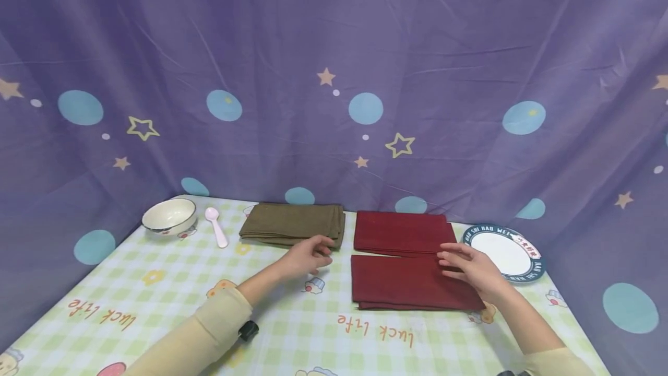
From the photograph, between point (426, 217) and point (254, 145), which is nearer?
point (254, 145)

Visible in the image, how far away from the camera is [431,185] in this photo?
2.068ft

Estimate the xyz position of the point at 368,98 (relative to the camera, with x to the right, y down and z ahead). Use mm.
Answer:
(56, -200, 500)

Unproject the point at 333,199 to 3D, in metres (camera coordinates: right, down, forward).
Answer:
(-0.021, 0.035, 0.691)

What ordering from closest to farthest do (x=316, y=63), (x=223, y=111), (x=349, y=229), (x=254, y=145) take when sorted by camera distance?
(x=316, y=63), (x=223, y=111), (x=254, y=145), (x=349, y=229)

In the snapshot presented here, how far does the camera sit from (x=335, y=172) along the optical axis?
2.101ft

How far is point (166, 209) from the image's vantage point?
2.031ft

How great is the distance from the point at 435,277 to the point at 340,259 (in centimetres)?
21.0

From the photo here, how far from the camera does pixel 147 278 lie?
0.519 meters

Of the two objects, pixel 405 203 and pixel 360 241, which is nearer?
pixel 360 241

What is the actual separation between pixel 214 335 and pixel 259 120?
44.7cm

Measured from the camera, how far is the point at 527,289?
0.536 meters

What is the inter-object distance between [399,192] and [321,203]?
0.218 metres

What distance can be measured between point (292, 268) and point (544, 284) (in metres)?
0.545

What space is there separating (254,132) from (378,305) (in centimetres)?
49.1

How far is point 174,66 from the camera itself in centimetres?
47.8

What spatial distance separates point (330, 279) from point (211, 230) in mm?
334

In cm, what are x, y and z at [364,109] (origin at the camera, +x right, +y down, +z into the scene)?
(4.9, -18.1, 51.8)

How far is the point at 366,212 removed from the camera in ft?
2.289

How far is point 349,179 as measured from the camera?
0.649m

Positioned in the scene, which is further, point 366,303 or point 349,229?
point 349,229

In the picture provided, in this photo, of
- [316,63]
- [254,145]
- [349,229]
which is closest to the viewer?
[316,63]

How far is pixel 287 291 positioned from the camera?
51.1 centimetres
